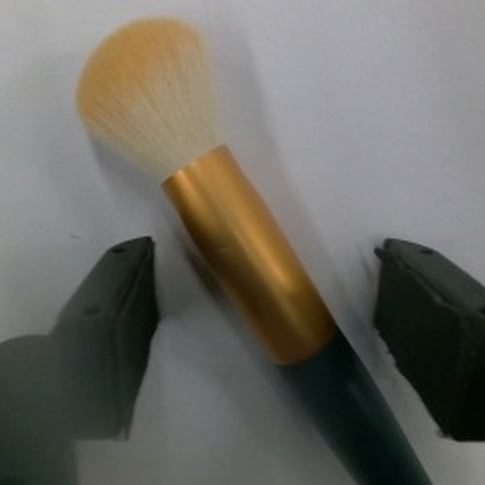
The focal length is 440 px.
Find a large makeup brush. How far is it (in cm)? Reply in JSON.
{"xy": [146, 100], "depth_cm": 8.0}
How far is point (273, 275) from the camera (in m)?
0.089
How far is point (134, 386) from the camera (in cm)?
7.5
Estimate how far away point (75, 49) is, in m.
0.102
